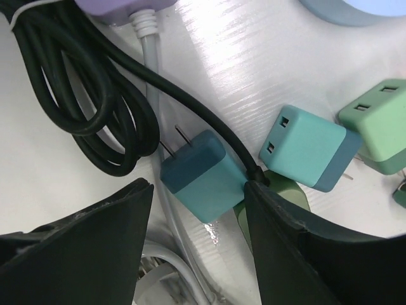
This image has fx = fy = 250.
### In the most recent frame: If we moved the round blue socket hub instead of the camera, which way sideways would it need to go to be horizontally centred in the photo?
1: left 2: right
1

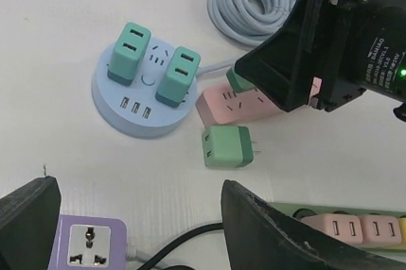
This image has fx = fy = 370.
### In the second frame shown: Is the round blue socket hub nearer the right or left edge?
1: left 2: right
1

